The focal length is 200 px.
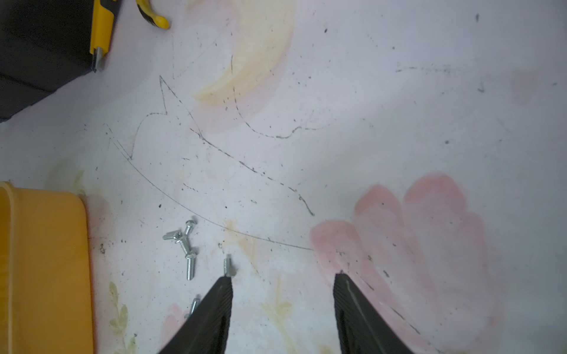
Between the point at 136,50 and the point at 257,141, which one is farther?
the point at 136,50

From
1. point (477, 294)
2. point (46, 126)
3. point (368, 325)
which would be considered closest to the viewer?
point (368, 325)

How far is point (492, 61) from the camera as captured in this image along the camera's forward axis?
0.12 meters

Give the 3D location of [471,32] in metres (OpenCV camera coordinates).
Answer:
(0.126, -0.087, 0.131)

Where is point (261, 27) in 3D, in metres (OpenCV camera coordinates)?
(-0.019, -0.134, 0.196)

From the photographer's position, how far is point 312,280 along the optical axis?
0.15 m

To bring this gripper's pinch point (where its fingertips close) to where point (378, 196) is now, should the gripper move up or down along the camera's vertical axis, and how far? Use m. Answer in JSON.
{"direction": "up", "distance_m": 0.036}

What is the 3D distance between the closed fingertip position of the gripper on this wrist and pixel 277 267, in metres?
0.07

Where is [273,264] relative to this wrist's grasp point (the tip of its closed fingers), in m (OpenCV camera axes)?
(-0.007, 0.021, 0.073)

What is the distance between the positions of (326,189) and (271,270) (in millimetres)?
79

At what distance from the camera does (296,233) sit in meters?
0.16

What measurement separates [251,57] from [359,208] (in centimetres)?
16.5

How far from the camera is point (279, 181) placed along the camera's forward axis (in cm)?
17.3

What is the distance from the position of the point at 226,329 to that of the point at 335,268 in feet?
0.29

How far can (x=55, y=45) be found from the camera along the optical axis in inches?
10.28

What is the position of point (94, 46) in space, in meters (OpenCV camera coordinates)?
(-0.266, -0.170, 0.283)

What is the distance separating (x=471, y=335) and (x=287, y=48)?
0.23 meters

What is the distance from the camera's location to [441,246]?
4.98 inches

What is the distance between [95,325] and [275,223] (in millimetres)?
274

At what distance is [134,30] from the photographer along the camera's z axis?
11.01 inches

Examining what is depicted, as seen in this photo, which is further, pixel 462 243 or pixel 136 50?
pixel 136 50

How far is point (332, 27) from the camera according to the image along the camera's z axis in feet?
0.55

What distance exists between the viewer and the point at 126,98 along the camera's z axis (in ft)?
0.89

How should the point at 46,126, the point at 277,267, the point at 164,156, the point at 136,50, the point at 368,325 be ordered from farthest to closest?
the point at 46,126 > the point at 136,50 > the point at 164,156 > the point at 277,267 > the point at 368,325

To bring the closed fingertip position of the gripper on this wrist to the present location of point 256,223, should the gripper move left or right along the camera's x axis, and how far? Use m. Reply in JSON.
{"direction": "left", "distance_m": 0.022}

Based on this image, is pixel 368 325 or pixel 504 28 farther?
pixel 504 28
